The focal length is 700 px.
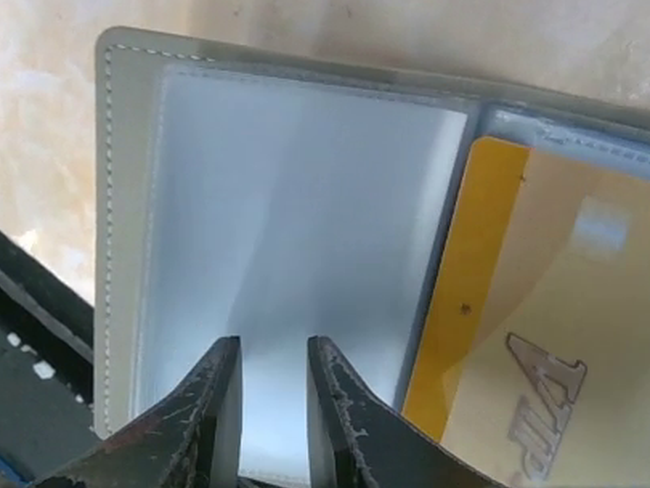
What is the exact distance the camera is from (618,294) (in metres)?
0.123

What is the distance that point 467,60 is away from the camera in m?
0.140

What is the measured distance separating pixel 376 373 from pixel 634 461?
0.051 meters

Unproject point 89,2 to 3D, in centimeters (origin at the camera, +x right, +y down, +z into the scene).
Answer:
(-6.7, -6.8, 19.3)

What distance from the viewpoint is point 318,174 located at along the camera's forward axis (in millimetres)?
135

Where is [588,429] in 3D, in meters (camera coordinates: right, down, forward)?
(0.049, 0.035, 0.131)

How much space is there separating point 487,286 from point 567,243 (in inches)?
0.69

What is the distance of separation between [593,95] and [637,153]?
18 mm

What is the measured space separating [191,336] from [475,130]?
7.5 centimetres

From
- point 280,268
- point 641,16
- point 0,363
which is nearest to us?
point 641,16

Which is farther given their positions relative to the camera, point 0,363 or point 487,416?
point 0,363

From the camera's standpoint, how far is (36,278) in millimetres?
248

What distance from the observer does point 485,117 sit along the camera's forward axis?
0.132m

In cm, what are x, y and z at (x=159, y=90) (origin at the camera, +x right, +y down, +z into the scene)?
(-3.4, -3.2, 14.3)

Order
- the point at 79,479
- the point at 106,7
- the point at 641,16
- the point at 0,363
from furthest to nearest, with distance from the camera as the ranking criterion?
1. the point at 0,363
2. the point at 106,7
3. the point at 641,16
4. the point at 79,479

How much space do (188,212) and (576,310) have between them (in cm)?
7.8

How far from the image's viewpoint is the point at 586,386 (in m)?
0.129

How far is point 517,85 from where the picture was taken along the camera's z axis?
0.448ft

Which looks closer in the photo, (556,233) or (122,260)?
(556,233)

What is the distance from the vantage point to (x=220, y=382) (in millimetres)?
113

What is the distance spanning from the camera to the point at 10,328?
25.7cm

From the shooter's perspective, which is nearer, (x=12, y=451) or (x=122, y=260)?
(x=122, y=260)
